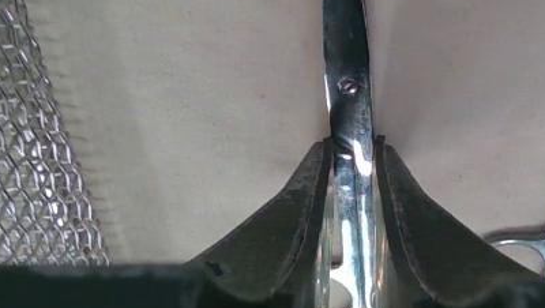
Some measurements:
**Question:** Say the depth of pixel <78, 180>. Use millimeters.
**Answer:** 167 millimeters or so.

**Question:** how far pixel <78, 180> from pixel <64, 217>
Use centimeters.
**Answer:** Estimated: 1.0 centimeters.

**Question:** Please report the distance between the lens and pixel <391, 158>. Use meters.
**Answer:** 0.127 meters or so.

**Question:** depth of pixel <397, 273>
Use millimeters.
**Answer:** About 73 millimeters.

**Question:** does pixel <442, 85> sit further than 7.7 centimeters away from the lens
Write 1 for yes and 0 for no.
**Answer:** 1

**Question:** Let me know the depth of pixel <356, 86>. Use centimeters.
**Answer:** It's about 13.6 centimeters away.

